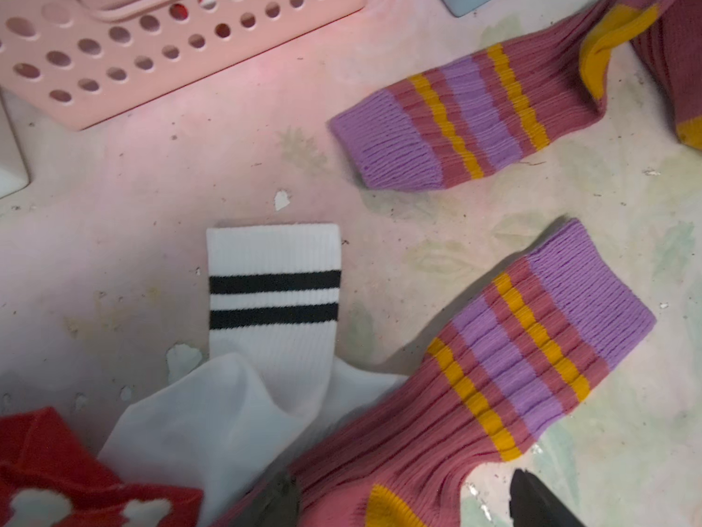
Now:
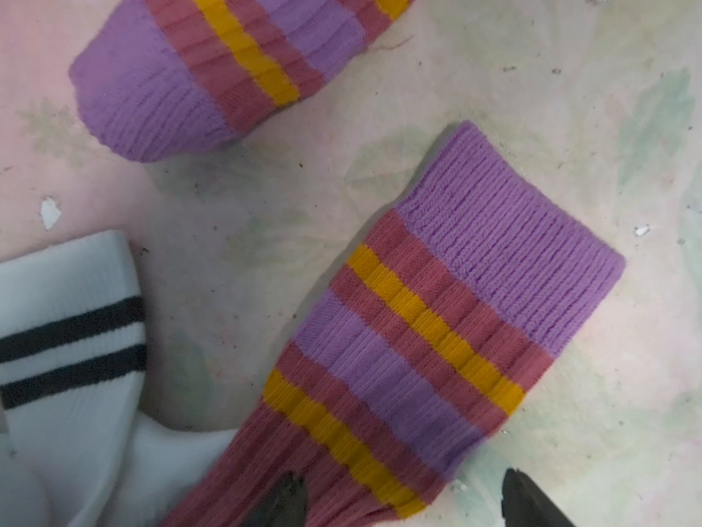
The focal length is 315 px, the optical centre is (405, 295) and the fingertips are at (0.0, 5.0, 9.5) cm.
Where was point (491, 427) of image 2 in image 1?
[569, 408]
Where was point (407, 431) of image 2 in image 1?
[515, 399]
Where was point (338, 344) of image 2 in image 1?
[479, 332]
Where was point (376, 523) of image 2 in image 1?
[483, 462]
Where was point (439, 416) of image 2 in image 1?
[538, 393]
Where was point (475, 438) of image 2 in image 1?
[558, 413]
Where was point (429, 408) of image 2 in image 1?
[532, 386]
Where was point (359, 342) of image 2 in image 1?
[492, 334]
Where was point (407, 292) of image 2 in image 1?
[527, 309]
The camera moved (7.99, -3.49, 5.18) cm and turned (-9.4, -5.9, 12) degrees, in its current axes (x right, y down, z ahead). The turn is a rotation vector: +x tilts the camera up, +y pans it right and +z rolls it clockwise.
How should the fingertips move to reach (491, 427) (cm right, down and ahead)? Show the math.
Match in image 1: (569, 408)
Lens distortion: small
With the camera's turn undone = (569, 408) rotated by (9.4, 5.9, -12) degrees = (621, 318)
Disparity in x = 621 - 491 = 130 px
Pixels from centre = 621 - 405 = 216 px
Depth = (focal length * move right - pixels from centre * move ahead) / disparity = (315 * 7.99 - 216 * 5.18) / 130 = (2516.85 - 1118.88) / 130 = 1397.97 / 130 = 10.8 cm
Right of the camera ≈ 3.0 cm
Down from the camera ≈ 4.2 cm
Offset = (right, down, depth) - fingertips = (3.0, 4.2, 10.8) - (0.0, 5.0, 9.5) = (3.0, -0.8, 1.3) cm
Between the fingers? maybe
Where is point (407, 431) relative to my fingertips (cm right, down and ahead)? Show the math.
Match in image 1: (515, 399)
Lens distortion: small
With the camera's turn undone = (515, 399) rotated by (9.4, 5.9, -12) degrees = (563, 319)
Disparity in x = 563 - 407 = 156 px
Pixels from centre = 563 - 405 = 158 px
Depth = (focal length * move right - pixels from centre * move ahead) / disparity = (315 * 7.99 - 158 * 5.18) / 156 = (2516.85 - 818.44) / 156 = 1698.41 / 156 = 10.9 cm
Right of the camera ≈ 0.1 cm
Down from the camera ≈ 4.4 cm
Offset = (right, down, depth) - fingertips = (0.1, 4.4, 10.9) - (0.0, 5.0, 9.5) = (0.1, -0.6, 1.4) cm
Between the fingers? no
